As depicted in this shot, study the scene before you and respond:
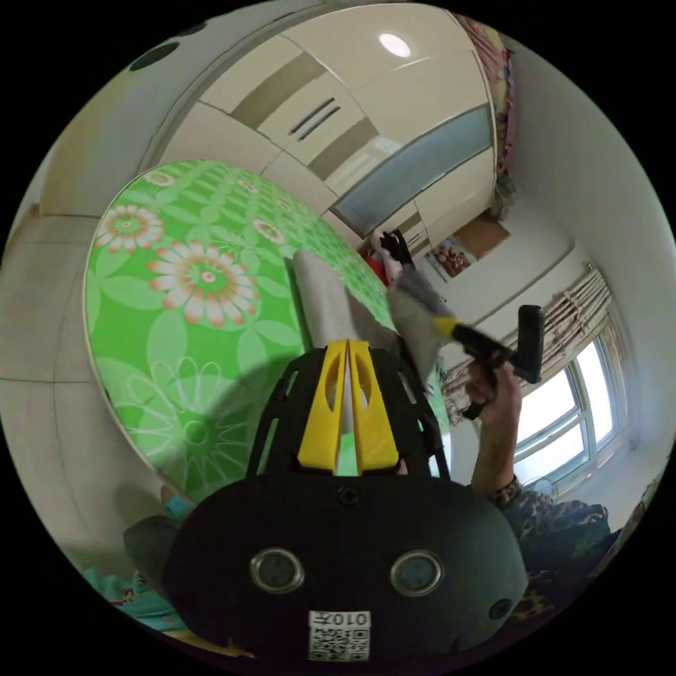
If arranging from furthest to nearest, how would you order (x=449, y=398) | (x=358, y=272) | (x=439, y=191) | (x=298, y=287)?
(x=449, y=398), (x=439, y=191), (x=358, y=272), (x=298, y=287)

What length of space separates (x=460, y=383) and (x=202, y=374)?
265.5 cm

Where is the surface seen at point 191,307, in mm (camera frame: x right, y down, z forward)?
(-166, -41, 179)

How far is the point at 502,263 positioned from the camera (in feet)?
7.041

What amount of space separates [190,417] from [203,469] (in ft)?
0.141

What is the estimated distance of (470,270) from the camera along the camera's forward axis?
2445mm

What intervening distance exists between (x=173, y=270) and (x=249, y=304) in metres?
0.114

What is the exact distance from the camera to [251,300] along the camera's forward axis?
26.1 cm

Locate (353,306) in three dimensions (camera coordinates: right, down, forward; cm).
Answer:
(2.8, -9.0, 46.7)

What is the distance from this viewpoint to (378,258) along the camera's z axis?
5.741 feet

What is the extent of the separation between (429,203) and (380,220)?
2.031 ft

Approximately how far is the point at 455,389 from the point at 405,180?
233.8 centimetres

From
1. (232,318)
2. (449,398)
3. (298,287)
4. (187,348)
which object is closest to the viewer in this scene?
(187,348)

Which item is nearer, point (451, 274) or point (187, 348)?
point (187, 348)

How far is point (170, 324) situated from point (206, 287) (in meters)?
0.077

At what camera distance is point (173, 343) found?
0.478 ft

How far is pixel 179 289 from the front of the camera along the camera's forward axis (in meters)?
0.176

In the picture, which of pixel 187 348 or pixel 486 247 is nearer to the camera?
pixel 187 348

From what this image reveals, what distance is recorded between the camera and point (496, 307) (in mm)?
2211

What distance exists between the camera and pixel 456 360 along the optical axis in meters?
2.430

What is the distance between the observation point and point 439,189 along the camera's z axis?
1484 mm

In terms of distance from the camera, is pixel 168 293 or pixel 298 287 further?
pixel 298 287

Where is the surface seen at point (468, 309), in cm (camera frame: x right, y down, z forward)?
(182.1, -50.0, 246.4)
